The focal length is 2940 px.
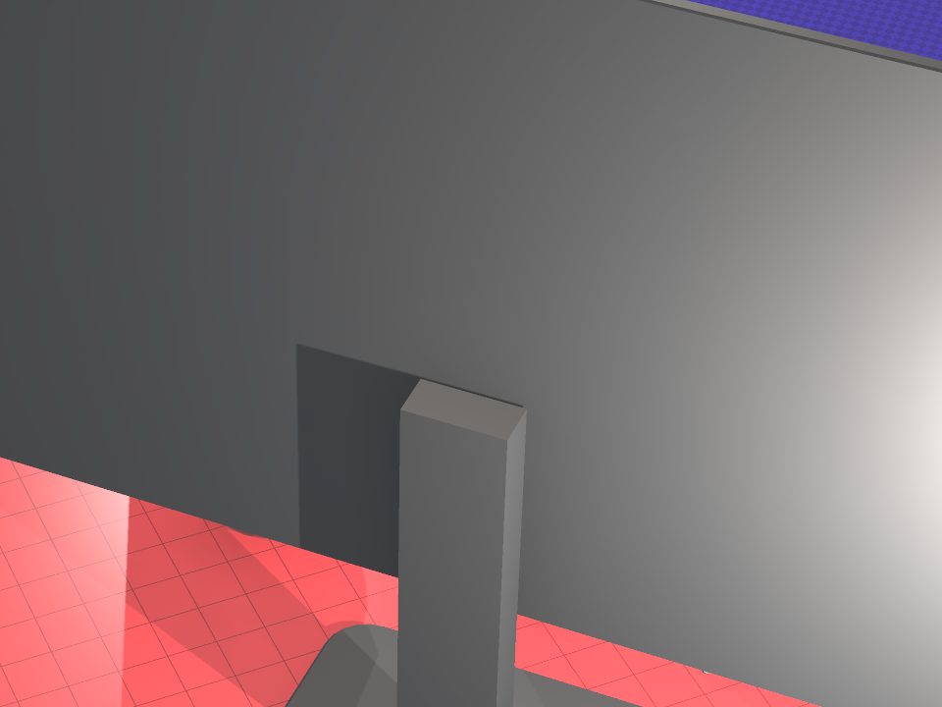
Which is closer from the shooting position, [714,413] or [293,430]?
[714,413]

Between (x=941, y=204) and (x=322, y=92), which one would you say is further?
(x=322, y=92)

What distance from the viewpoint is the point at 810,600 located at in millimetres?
1408

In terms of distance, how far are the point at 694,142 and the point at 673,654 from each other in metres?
0.31

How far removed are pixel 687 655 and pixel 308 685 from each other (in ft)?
0.86

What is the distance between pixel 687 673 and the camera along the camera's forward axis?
1.66m

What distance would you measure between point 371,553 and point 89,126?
0.27 m

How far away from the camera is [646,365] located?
1360mm

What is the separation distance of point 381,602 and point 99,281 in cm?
32.3

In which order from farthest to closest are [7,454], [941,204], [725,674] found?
[7,454], [725,674], [941,204]

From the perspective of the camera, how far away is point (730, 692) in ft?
5.41

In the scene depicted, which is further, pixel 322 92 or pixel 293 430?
pixel 293 430

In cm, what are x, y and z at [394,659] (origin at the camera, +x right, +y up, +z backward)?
(-4.3, -17.1, -164.9)

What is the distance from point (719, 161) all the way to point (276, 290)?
25.6 centimetres

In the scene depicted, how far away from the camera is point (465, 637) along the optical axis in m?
1.48

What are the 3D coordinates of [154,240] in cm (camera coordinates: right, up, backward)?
(-15.4, 5.5, -143.4)

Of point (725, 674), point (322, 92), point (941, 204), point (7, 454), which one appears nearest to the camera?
point (941, 204)

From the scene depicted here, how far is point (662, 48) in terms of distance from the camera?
1.25 m

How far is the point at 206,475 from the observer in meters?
1.52

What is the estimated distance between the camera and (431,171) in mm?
1341

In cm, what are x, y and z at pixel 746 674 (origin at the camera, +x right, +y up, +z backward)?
(13.6, -15.8, -145.4)

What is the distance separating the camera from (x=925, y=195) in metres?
1.24

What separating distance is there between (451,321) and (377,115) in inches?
4.49
